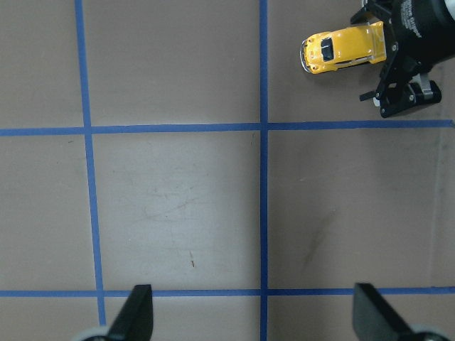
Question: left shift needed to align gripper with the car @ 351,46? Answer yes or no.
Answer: no

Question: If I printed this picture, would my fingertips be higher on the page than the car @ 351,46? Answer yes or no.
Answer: No.

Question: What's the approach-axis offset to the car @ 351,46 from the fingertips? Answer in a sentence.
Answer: For the fingertips to be even with the car @ 351,46, the arm must advance 0.251m.

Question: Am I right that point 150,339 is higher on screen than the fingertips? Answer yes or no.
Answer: No.

